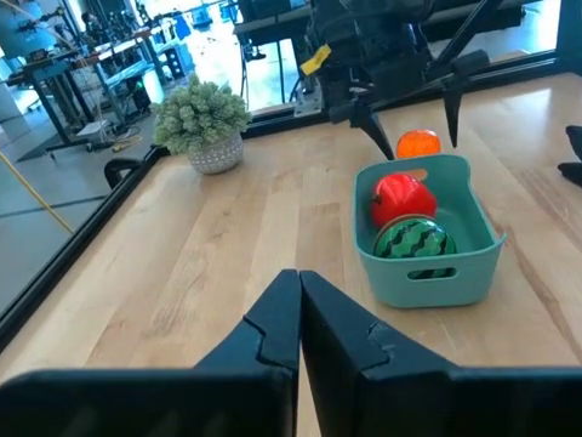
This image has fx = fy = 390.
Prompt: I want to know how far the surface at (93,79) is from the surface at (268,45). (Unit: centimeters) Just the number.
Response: 346.4

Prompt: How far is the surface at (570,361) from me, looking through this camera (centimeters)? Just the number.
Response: 25.2

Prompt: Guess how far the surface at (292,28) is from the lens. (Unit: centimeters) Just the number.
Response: 109.5

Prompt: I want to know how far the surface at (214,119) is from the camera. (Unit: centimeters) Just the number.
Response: 56.5

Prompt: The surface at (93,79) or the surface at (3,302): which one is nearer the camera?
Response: surface at (3,302)

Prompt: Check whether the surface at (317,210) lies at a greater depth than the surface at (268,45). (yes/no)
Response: no

